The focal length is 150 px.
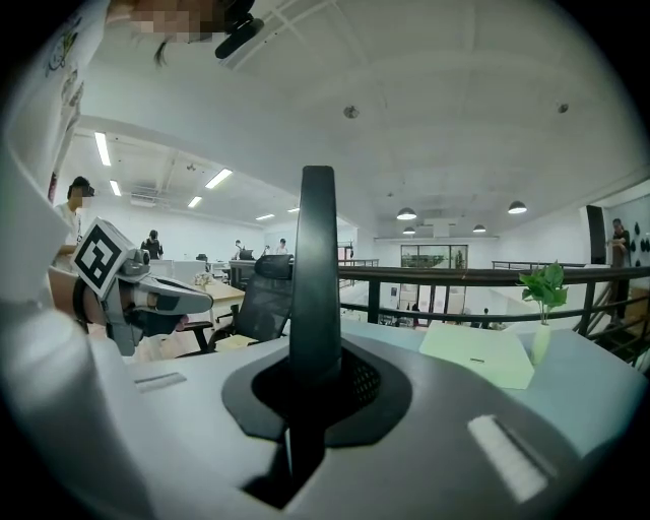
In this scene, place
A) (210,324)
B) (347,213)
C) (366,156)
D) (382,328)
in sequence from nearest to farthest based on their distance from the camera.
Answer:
1. (382,328)
2. (210,324)
3. (366,156)
4. (347,213)

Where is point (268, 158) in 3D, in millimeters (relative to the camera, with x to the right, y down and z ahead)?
(-770, -1366, 1846)

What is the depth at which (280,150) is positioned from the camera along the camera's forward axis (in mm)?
1956

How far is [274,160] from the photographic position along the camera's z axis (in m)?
1.93

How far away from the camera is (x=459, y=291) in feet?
17.19

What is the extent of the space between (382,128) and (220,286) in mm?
3596

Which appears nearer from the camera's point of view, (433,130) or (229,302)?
(229,302)

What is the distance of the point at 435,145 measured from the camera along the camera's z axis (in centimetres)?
239.4

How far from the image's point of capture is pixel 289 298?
2.843 feet

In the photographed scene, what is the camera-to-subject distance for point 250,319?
0.92m

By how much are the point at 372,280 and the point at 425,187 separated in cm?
457.1

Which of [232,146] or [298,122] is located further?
[298,122]

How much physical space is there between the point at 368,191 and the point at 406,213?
4.876 ft

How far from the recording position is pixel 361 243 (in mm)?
5532

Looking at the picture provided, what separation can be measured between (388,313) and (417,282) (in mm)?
220

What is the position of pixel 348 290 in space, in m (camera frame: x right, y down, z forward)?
(0.711, 0.972, 4.328)

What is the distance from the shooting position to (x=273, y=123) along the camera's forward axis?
169.3cm
